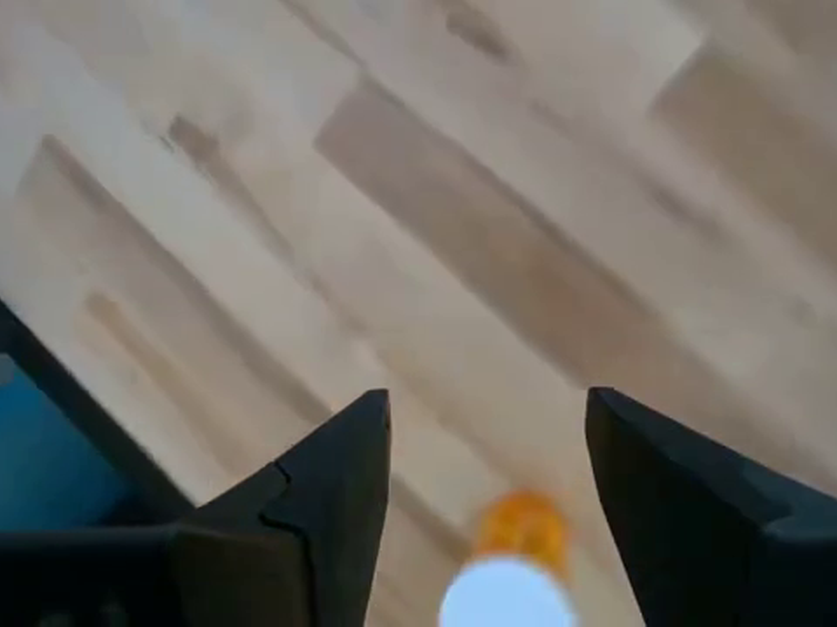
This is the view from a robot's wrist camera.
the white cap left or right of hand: right
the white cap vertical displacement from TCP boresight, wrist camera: 4 inches down
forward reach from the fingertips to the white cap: 2 inches
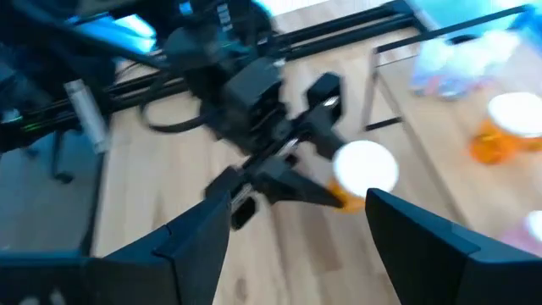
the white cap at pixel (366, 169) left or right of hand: right
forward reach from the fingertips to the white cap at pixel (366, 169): 4 inches
